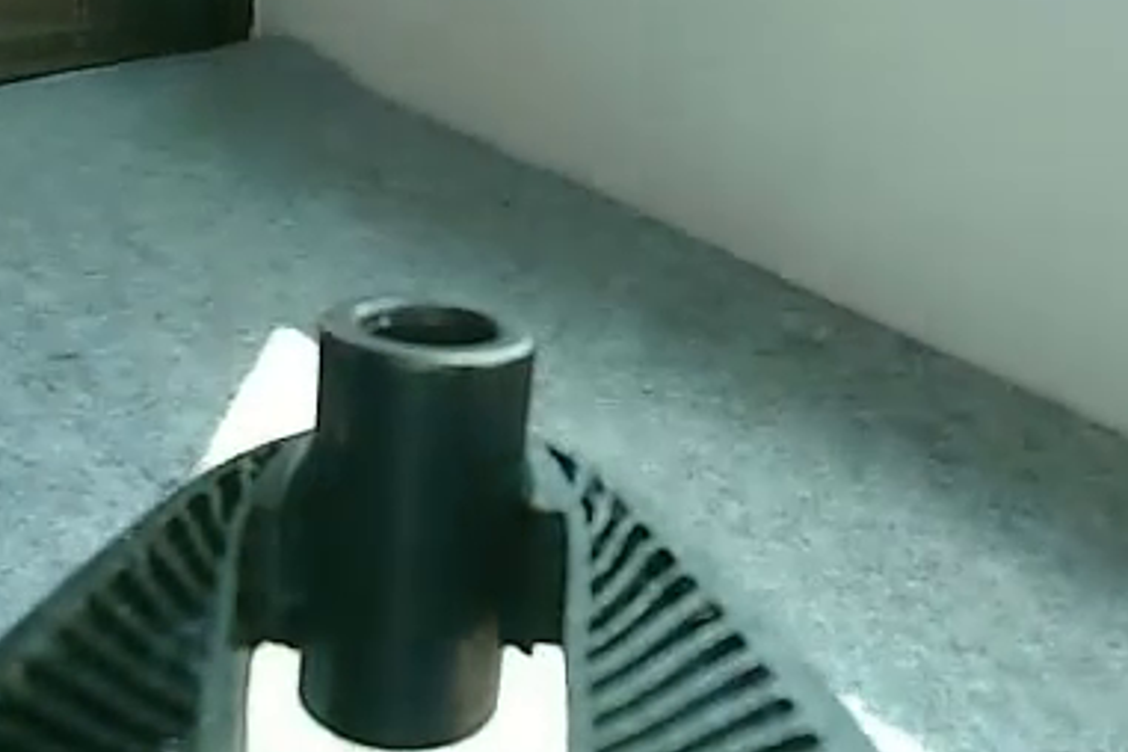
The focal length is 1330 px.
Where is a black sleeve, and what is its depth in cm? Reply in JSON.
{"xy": [407, 513], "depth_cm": 10.9}
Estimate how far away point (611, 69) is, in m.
0.650
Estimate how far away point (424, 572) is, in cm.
11.1
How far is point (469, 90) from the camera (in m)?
0.728
